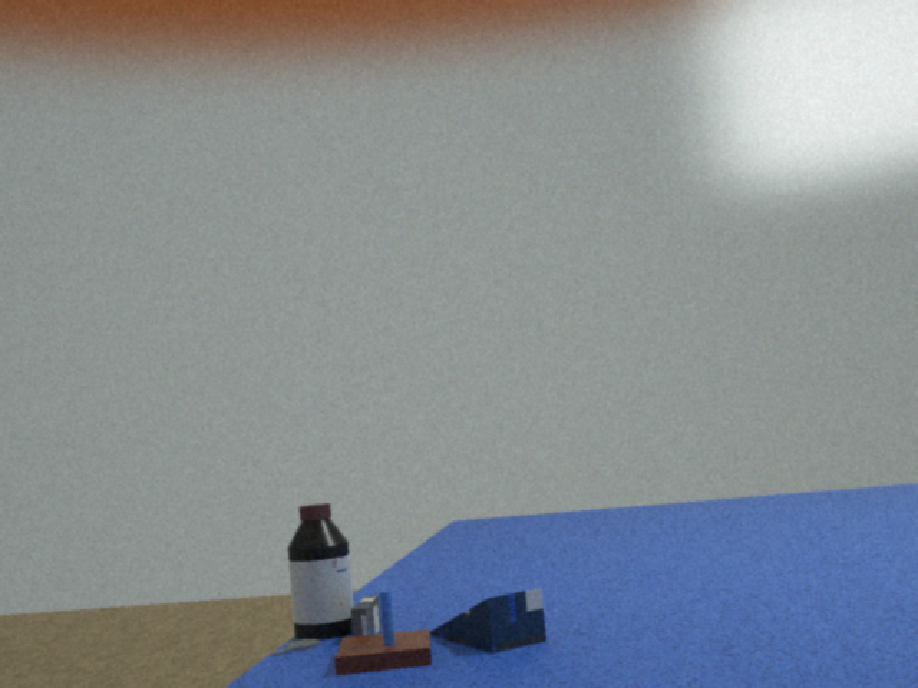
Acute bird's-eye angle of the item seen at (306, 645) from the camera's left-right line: 50 degrees
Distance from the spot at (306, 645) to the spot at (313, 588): 57 millimeters
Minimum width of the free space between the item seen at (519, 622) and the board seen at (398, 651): 19 millimeters
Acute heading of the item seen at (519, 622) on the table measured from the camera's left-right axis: 61 degrees
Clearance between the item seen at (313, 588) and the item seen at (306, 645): 10 millimeters
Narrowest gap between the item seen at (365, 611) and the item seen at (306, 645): 32 millimeters
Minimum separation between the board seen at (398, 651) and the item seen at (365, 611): 34 millimeters
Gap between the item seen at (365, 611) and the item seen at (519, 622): 49 millimeters
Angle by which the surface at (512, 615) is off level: 90 degrees
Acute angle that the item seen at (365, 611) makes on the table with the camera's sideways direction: 83 degrees
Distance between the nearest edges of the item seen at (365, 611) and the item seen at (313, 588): 11 millimeters
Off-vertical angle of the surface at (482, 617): 1 degree
